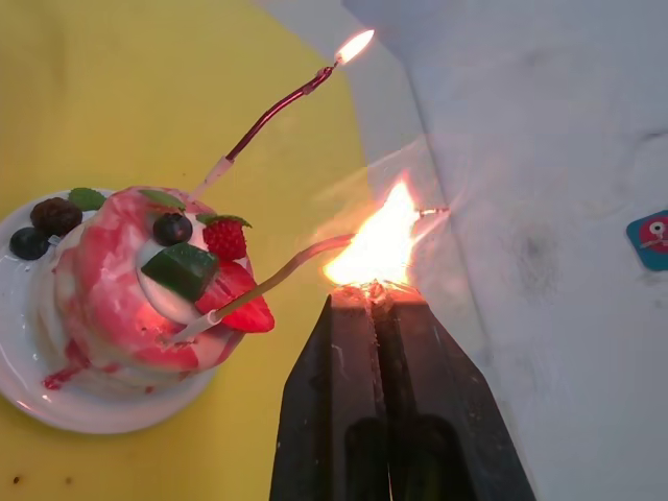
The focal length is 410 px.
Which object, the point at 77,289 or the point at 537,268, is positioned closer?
the point at 77,289

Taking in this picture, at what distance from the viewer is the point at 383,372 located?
7.3 cm

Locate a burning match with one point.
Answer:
(388, 252)

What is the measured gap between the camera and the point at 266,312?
174 millimetres

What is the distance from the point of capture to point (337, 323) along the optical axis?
0.08 meters

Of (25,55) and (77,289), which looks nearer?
(77,289)

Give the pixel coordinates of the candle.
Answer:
(273, 278)

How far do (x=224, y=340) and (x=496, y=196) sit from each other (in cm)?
60.1

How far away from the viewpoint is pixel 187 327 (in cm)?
15.5

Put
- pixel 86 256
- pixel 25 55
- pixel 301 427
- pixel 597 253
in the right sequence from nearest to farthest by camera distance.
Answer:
1. pixel 301 427
2. pixel 86 256
3. pixel 25 55
4. pixel 597 253

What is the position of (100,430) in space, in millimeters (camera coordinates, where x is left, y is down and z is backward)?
(102, 79, -177)

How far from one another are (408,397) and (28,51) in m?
0.28

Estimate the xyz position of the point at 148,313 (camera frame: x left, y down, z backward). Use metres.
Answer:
(0.069, 0.024, -0.152)

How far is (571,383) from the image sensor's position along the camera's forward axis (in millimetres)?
530

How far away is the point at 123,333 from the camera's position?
0.15m

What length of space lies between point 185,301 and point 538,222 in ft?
1.91

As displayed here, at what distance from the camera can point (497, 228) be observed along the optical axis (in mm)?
651

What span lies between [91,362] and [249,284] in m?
0.07

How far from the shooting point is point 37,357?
16.8cm
